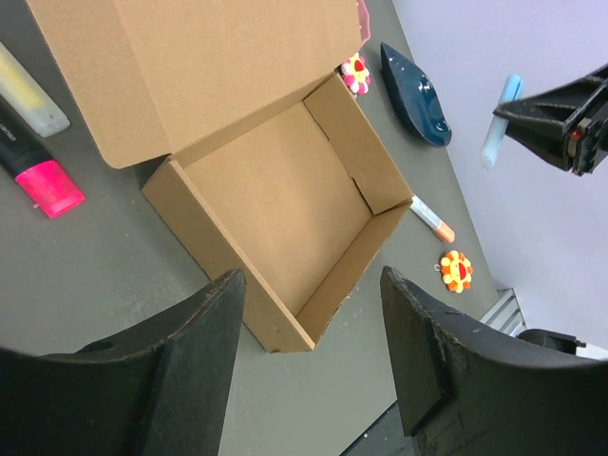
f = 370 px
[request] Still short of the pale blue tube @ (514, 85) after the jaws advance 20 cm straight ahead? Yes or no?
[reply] Yes.
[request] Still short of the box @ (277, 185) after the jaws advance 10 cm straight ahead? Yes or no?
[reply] Yes.
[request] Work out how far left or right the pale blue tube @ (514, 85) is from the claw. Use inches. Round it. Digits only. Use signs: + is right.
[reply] +9
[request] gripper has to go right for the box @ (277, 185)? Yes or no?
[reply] No.
